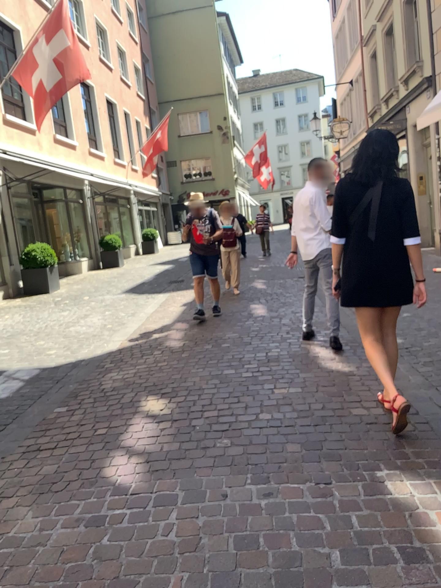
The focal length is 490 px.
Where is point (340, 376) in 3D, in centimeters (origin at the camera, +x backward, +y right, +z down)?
(-383, 92, 66)

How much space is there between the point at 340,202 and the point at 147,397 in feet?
6.62

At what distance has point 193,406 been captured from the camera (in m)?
3.45

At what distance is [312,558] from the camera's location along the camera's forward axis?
6.06 feet

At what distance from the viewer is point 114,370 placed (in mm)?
4594

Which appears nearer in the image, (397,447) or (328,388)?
(397,447)

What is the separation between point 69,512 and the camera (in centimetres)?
232

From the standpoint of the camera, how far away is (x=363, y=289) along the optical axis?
9.50 feet

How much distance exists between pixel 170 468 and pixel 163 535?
1.81 feet

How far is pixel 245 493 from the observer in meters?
2.29

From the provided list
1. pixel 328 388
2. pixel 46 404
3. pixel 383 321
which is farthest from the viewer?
pixel 46 404

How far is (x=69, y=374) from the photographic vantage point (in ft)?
15.0

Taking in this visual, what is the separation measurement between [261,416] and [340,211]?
1.37 meters

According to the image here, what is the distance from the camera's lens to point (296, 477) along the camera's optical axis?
2.40 meters

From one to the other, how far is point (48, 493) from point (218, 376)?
1.82m

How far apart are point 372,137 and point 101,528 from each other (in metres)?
2.43

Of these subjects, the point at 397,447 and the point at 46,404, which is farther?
the point at 46,404

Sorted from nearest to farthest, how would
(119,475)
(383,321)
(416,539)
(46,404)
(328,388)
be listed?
(416,539)
(119,475)
(383,321)
(328,388)
(46,404)

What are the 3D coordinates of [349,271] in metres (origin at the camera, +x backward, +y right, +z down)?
(-2.92, 0.75, -0.13)

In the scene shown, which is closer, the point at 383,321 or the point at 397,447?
the point at 397,447

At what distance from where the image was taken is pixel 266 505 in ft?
7.19

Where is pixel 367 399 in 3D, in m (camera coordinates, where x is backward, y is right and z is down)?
(-3.34, 0.99, 0.73)

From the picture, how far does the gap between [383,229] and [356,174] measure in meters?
0.35
